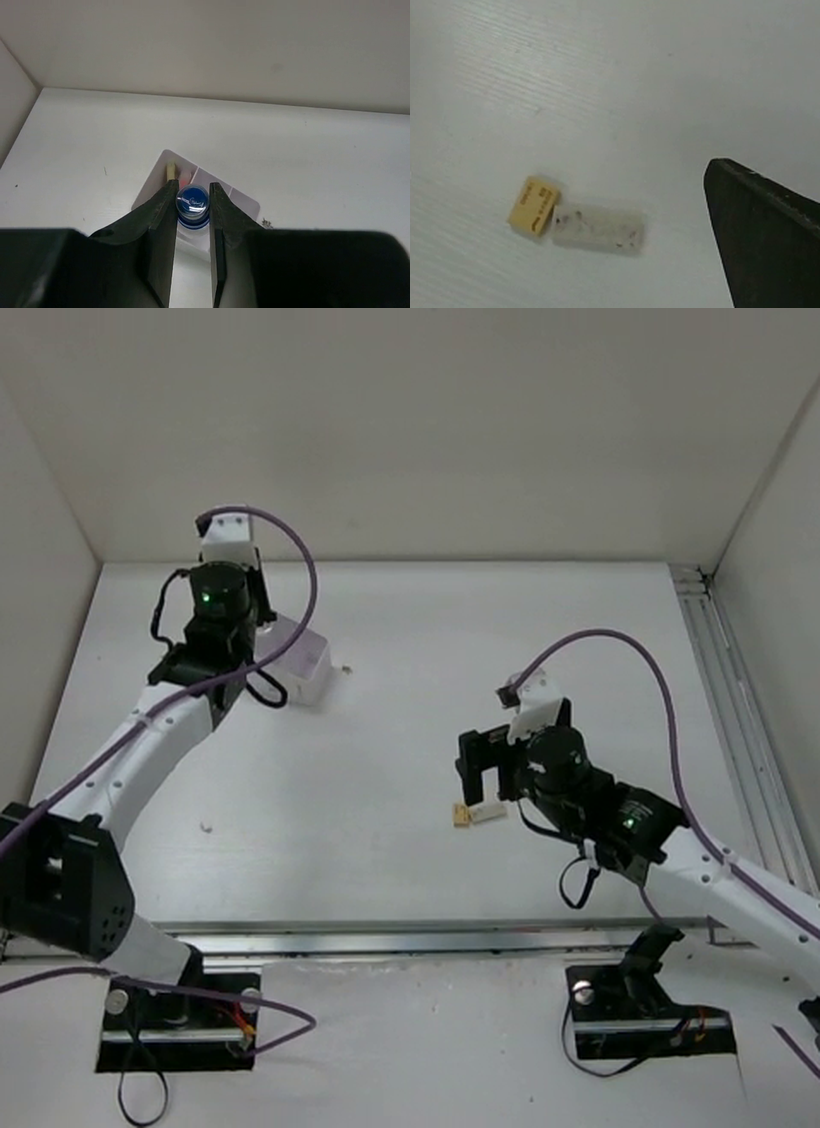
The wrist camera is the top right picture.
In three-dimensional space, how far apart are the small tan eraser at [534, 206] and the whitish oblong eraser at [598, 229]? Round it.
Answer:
approx. 4 cm
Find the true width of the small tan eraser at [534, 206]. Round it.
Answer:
approx. 2 cm
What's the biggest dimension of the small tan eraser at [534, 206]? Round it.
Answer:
approx. 4 cm
